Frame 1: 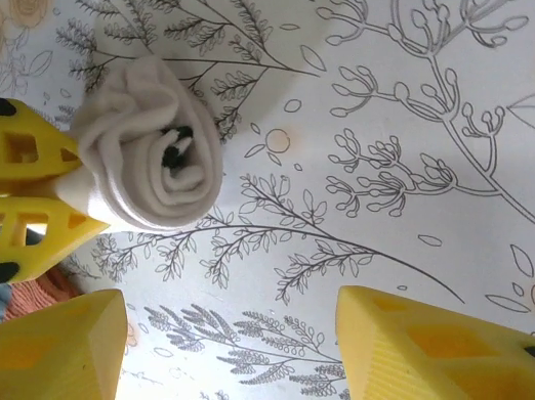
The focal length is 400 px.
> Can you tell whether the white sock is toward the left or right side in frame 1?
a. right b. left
b. left
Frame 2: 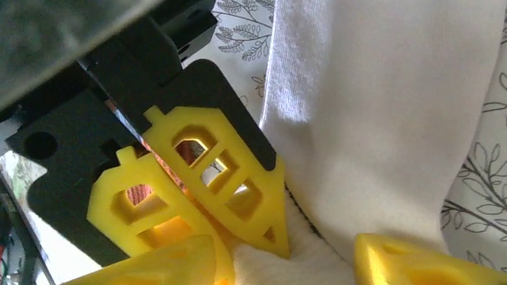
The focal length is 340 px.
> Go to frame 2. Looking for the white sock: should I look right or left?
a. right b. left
a. right
